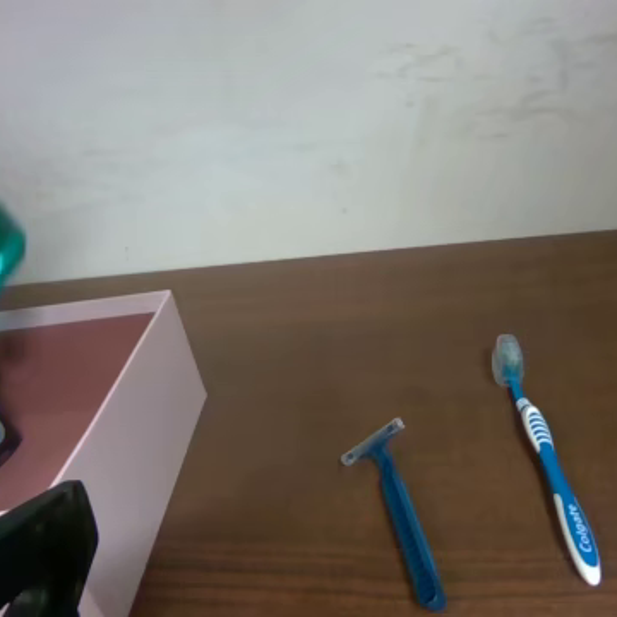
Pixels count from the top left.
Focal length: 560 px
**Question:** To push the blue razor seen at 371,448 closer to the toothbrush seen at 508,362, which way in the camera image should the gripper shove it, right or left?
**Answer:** right

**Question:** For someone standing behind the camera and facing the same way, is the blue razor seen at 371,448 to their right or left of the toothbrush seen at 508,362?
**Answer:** left

